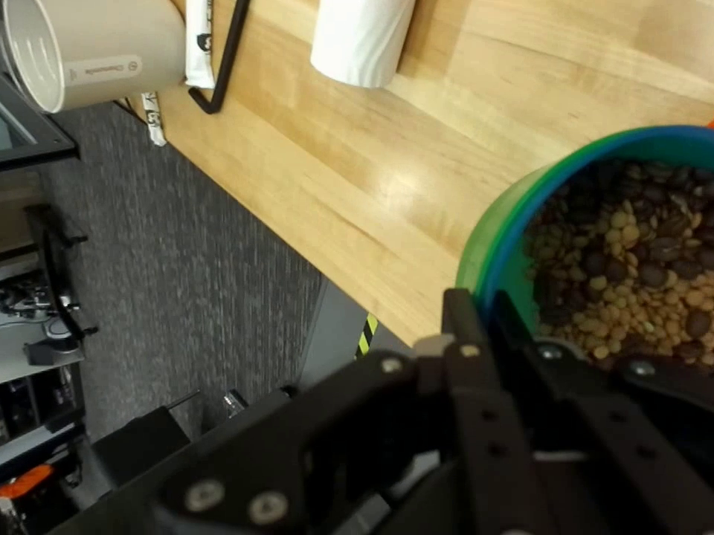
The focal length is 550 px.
please estimate depth for pixel column 630, row 322
No need to be exact. Spell it out.
Answer:
nineteen centimetres
please estimate depth for pixel column 246, row 390
No need to be exact. Spell it out.
Answer:
two hundred fifty-eight centimetres
please estimate depth for pixel column 41, row 333
No need to be exact. Spell it out.
Answer:
three hundred eighty-six centimetres
please estimate depth for pixel column 509, row 27
No need to be exact. Spell it out.
Answer:
twenty-nine centimetres
